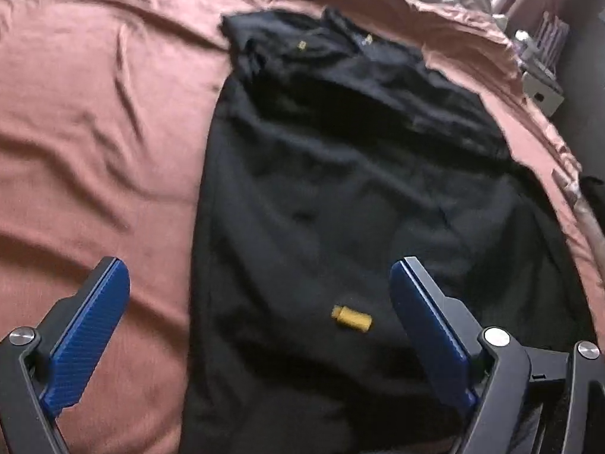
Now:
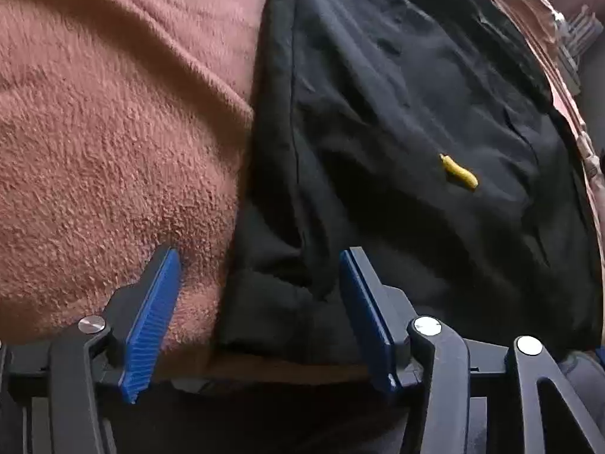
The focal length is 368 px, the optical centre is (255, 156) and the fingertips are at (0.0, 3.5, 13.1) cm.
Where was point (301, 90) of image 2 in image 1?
[215, 305]
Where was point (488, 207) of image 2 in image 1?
[381, 341]
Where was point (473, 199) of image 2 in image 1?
[365, 339]
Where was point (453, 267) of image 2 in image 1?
[350, 392]
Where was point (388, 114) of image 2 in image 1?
[281, 303]
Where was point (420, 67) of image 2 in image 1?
[337, 220]
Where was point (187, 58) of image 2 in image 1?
[141, 297]
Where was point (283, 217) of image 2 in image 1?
[204, 390]
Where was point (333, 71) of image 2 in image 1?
[240, 279]
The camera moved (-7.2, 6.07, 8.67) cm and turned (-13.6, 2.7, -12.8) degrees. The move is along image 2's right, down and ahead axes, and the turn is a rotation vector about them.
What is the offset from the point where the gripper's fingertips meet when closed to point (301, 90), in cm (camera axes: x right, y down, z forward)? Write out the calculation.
In image 1: (215, 305)
Lens distortion: small
Without the rotation = (215, 305) rotated by (13.6, -2.7, 12.8) degrees = (179, 199)
Disparity in x = 179 − 301 = -122 px
Pixels from centre = 179 − 255 = -76 px
Depth = (focal length × move right − pixels from centre × move ahead) / disparity = (368 × (-7.2) − (-76) × 8.67) / (-122) = (-2649.6 − (-658.92)) / (-122) = -1990.68 / (-122) = 16.3 cm
Right of the camera = (x − centre x) × depth / focal length = (301 − 255) × 16.3 / 368 = 2.0 cm
Down from the camera = (y − centre y) × depth / focal length = (90 − 156) × 16.3 / 368 = -2.9 cm
From the fingertips = (right, down, depth) − fingertips = (2.0, -2.9, 16.3) − (0.0, 3.5, 13.1) = (2.0, -6.4, 3.2) cm
Between the fingers? no
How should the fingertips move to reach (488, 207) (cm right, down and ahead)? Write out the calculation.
In image 1: (381, 341)
Lens distortion: too large to triangulate
Depth by eye ≈ 17.1 cm
Right of the camera ≈ 12.8 cm
Down from the camera ≈ 2.8 cm
From the fingertips = (right, down, depth) − fingertips = (12.8, 2.8, 17.1) − (0.0, 3.5, 13.1) = (12.8, -0.7, 4.0) cm
Between the fingers? no
